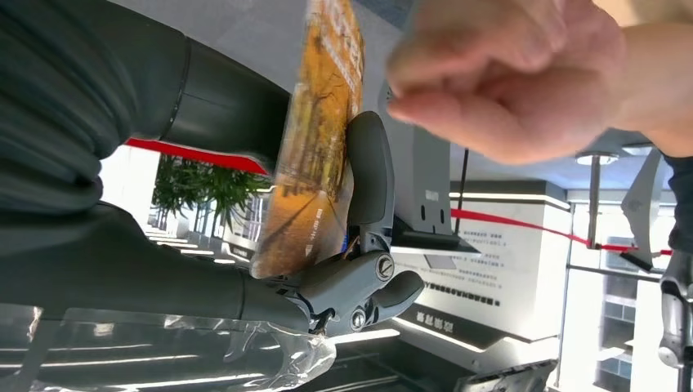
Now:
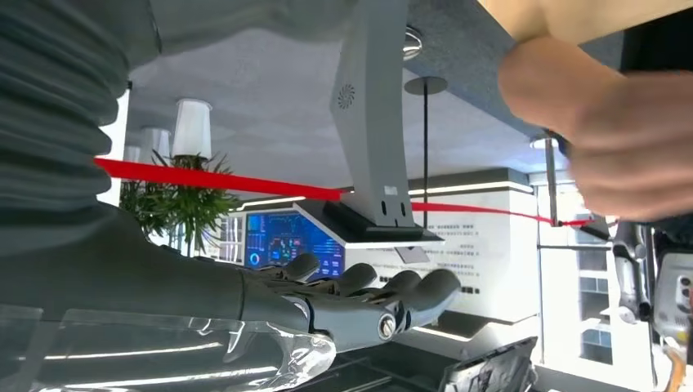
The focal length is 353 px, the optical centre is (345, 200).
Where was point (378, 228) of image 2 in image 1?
[415, 233]
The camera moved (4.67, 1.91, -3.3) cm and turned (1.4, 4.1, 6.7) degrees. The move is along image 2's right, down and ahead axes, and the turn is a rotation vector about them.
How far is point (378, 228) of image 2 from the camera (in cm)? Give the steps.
Match in image 1: (415, 233)
Lens distortion: small
With the camera's turn undone = (415, 233) rotated by (-1.4, -4.1, -6.7) degrees = (393, 234)
Disparity in x = 393 - 378 = 15 px
Pixels from centre = 393 - 345 = 48 px
Depth = (focal length * move right - pixels from centre * move ahead) / disparity = (353 * 4.67 - 48 * (-3.3)) / 15 = (1648.51 - (-158.4)) / 15 = 1806.91 / 15 = 120.5 cm
